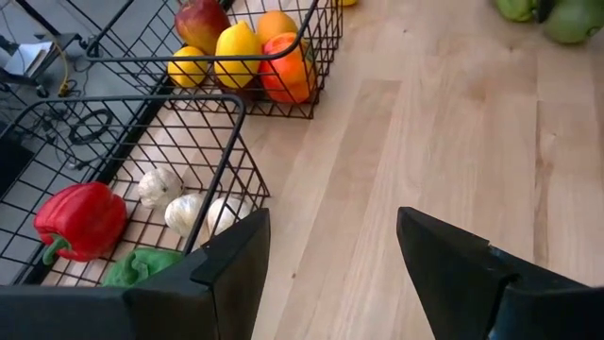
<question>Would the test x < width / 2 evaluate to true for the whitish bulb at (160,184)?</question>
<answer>yes</answer>
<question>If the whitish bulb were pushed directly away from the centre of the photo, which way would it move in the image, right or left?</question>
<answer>left</answer>
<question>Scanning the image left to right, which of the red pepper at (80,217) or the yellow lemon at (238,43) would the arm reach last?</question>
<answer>the yellow lemon</answer>
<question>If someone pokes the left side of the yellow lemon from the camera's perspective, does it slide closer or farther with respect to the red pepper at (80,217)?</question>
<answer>farther</answer>
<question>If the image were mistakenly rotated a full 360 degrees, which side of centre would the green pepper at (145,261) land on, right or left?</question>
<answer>left</answer>
